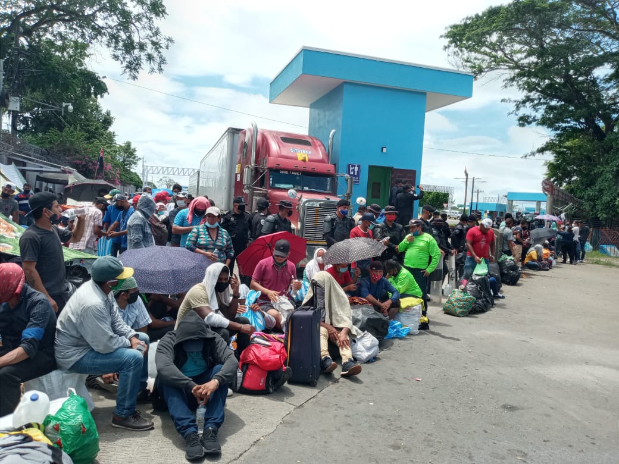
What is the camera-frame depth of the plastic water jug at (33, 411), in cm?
307.0
